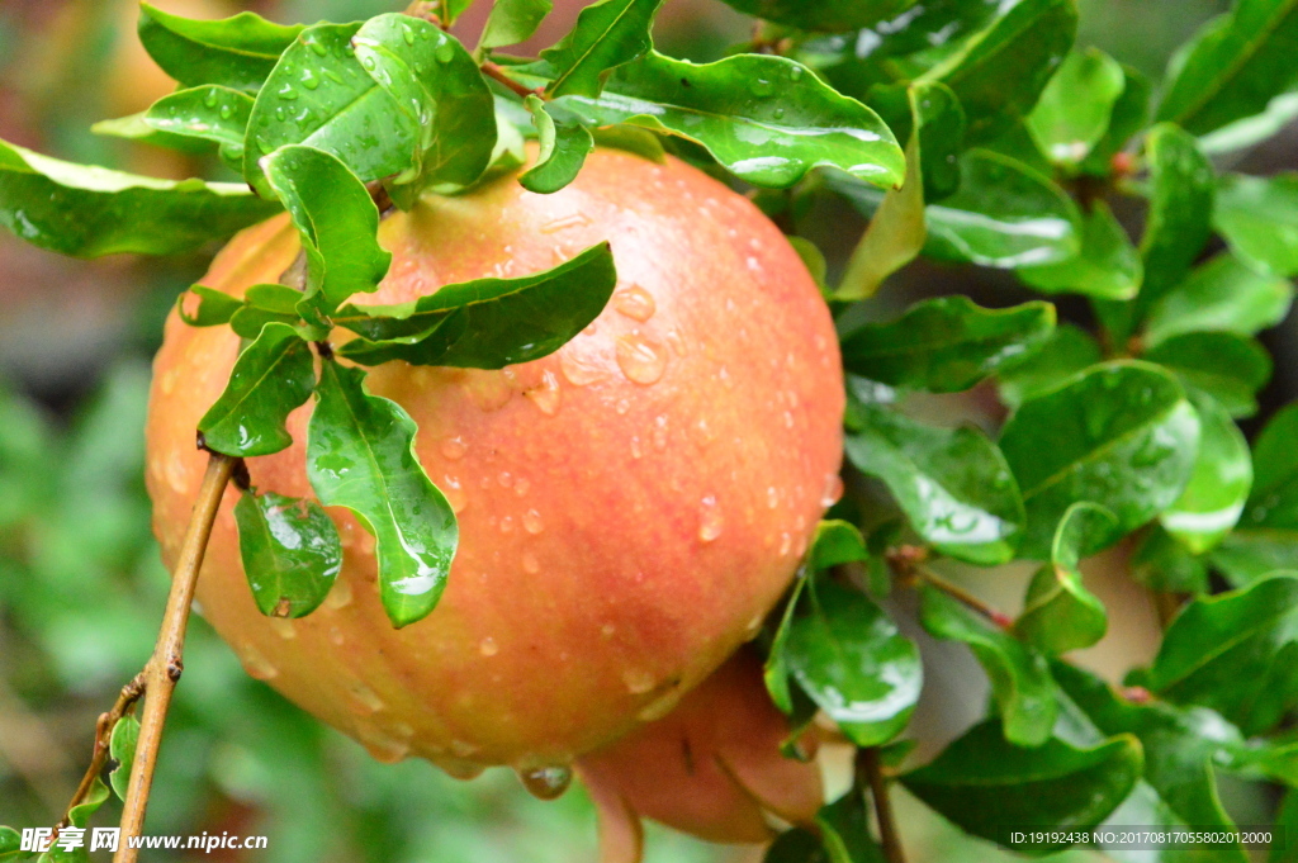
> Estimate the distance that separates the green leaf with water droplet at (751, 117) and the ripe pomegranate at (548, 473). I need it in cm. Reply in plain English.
Looks like 5.2 cm.
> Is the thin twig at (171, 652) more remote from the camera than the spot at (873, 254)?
no
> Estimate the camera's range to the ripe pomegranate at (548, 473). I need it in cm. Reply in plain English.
22.1 cm, roughly.
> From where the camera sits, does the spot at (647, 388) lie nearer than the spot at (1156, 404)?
yes
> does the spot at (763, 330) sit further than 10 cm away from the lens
yes
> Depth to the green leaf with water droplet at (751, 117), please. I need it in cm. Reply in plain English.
Roughly 22.5 cm from the viewpoint.
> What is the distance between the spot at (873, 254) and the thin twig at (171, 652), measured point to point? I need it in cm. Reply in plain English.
About 11.8 cm, straight-line.
